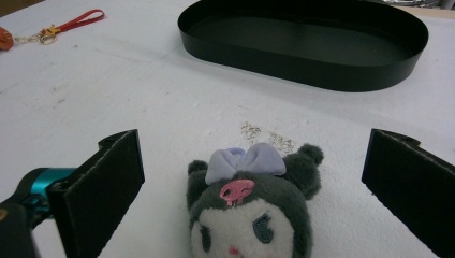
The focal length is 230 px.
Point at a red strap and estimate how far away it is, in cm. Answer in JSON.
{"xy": [74, 24], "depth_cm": 42.1}
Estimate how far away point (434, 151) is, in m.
0.177
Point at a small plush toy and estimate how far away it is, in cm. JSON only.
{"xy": [250, 189], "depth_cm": 11.5}
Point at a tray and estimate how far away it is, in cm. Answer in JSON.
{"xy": [338, 45], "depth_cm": 28.7}
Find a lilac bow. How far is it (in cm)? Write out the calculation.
Pixel: (231, 160)
Opposite edges: (209, 167), (280, 157)
Span in the image = √((280 − 209)² + (167 − 157)²) = 72 px
Actual span ≈ 4.2 cm
Depth = focal length × actual span ÷ span in the image = 230 × 4.2 ÷ 72 = 13.4 cm
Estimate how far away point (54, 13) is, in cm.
49.1
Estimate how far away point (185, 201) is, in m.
0.170
